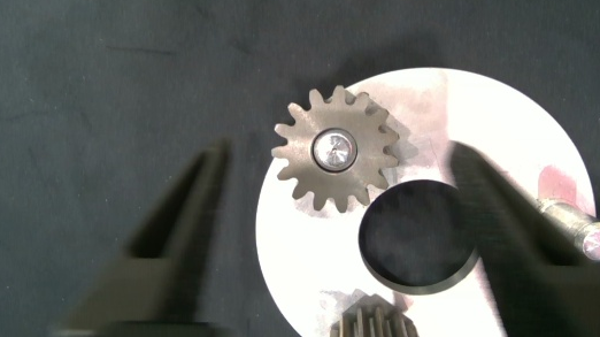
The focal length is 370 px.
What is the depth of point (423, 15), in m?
0.146
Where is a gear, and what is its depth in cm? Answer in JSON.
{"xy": [339, 137], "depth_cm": 11.9}
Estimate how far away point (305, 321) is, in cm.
16.5
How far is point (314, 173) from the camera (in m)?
0.122
